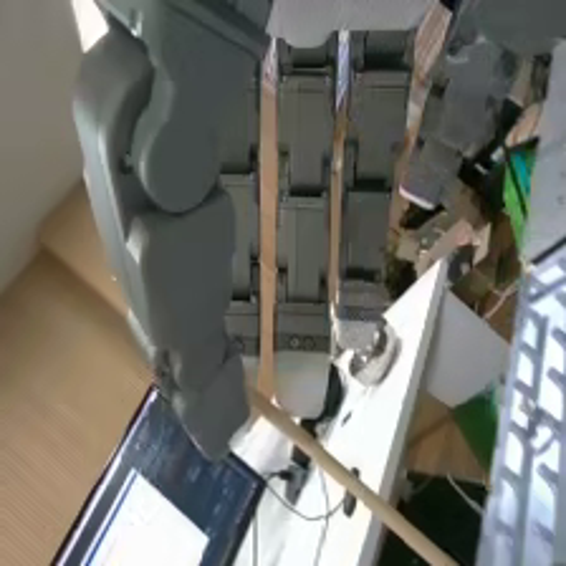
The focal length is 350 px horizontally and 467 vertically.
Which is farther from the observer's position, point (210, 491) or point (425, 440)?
point (425, 440)

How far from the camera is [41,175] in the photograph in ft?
7.145

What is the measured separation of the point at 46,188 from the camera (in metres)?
2.273

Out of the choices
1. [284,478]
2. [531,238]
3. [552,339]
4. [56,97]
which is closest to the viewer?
[552,339]

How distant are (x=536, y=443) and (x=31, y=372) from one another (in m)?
2.806

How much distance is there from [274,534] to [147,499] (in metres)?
0.303

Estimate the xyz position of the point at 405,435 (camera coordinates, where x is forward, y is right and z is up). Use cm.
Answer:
(53.0, 18.2, -17.8)

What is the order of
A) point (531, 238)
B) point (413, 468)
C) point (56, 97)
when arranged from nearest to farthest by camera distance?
point (531, 238), point (413, 468), point (56, 97)

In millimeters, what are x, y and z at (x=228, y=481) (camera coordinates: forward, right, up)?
(771, -130, -336)

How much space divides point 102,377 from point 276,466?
1976 millimetres

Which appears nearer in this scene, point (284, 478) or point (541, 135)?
point (541, 135)

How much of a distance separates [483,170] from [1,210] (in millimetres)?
2921

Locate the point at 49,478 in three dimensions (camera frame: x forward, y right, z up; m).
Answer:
(2.137, -1.478, -0.925)

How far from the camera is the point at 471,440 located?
109.6cm

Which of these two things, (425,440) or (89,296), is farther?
(89,296)

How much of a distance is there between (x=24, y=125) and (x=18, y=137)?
2.38 inches

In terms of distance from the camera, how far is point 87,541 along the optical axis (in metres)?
0.721

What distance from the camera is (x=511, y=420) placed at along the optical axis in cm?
23.8

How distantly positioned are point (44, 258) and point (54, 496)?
48.98 inches

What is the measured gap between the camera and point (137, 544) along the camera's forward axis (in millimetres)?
725

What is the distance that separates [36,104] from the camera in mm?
1888

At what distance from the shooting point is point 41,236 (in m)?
2.375

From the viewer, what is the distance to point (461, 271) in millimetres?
1907
